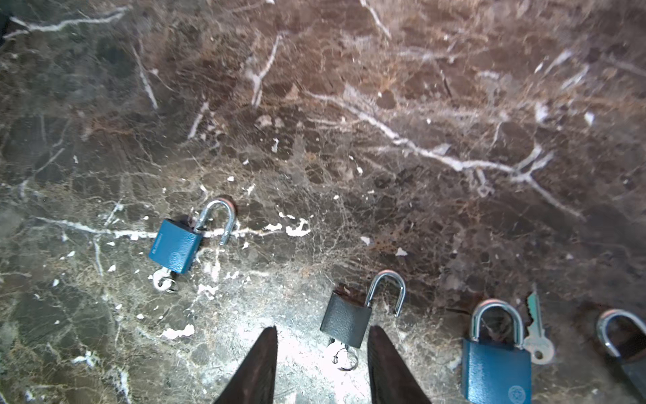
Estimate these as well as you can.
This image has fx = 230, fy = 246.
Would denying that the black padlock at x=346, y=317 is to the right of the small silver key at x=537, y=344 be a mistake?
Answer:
no
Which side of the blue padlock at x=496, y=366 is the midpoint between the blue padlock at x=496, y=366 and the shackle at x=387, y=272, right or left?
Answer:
left
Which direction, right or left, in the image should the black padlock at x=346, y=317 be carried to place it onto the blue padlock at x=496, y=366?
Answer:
right
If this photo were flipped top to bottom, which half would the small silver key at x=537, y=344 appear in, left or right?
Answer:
right
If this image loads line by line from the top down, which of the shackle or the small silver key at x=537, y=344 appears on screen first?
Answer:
the shackle
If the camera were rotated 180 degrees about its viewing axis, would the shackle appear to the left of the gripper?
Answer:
yes
